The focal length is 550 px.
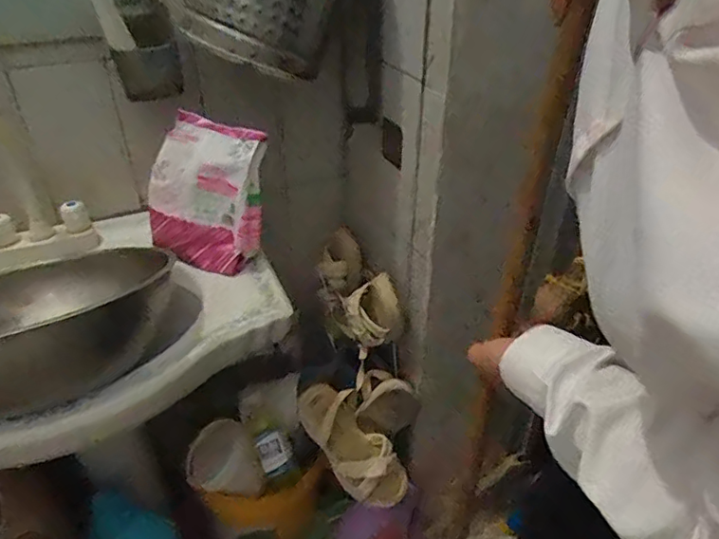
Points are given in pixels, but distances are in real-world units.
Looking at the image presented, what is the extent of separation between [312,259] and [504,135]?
47.3 centimetres

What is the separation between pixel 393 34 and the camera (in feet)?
2.475

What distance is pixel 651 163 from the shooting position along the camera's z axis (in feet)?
0.681

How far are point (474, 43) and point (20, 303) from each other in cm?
67.8

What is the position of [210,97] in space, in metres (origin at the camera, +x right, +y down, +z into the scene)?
(-0.239, -0.276, 0.877)

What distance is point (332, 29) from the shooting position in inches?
28.96

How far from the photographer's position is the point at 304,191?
985 millimetres

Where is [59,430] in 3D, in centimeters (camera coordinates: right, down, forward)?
(-31.8, 17.0, 58.1)

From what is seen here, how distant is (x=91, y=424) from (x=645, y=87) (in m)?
0.607

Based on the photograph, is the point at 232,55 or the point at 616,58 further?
the point at 232,55

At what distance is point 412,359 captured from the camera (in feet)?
3.144

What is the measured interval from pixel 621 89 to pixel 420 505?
3.209 ft

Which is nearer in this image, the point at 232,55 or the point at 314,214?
the point at 232,55

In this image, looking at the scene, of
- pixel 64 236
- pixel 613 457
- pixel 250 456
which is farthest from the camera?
pixel 250 456

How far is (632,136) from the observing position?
0.736 feet

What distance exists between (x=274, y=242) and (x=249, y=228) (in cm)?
19.9

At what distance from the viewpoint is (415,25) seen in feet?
2.325

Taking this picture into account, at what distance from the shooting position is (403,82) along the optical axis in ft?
2.486

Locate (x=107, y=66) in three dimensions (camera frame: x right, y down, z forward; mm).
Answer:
(-358, -288, 777)

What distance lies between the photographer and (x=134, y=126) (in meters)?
0.834

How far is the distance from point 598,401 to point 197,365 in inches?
18.82

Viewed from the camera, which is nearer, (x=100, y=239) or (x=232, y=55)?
(x=232, y=55)

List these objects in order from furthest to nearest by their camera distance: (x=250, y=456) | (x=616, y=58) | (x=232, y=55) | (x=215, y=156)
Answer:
1. (x=250, y=456)
2. (x=215, y=156)
3. (x=232, y=55)
4. (x=616, y=58)
